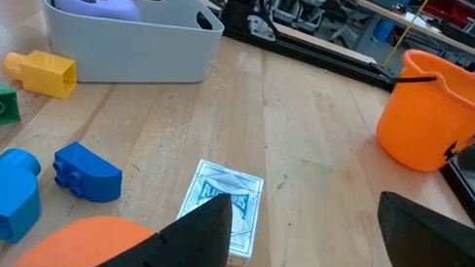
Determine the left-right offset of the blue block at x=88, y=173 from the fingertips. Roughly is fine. left 15 cm
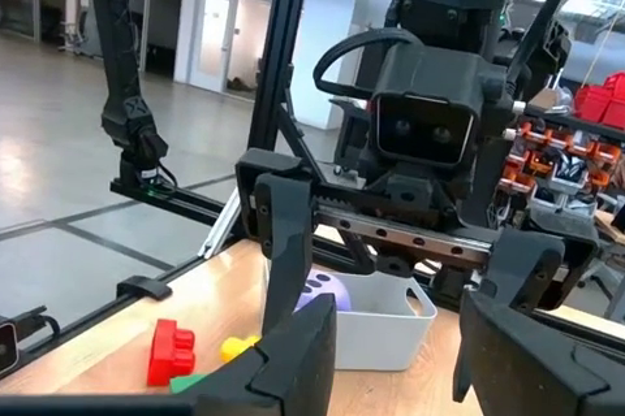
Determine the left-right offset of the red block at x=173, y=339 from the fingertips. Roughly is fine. left 19 cm
